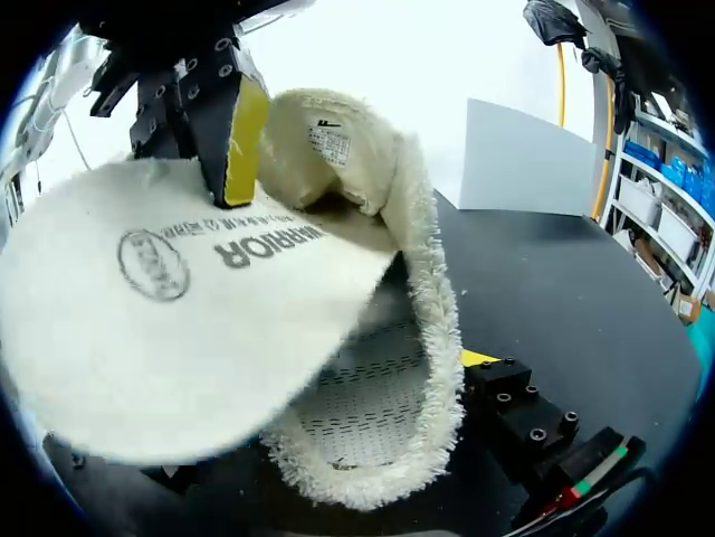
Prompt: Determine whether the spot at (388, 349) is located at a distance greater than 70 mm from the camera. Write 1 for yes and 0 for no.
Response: 1

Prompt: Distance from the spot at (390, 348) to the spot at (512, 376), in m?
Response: Just about 0.068 m.

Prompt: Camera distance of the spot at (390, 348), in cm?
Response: Close to 11.9 cm.

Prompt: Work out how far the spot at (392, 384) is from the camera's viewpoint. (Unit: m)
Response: 0.103 m from the camera.

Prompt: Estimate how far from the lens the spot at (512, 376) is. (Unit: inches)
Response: The depth is 2.5 in.

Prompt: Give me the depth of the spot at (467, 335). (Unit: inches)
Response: Looks like 4.9 in.

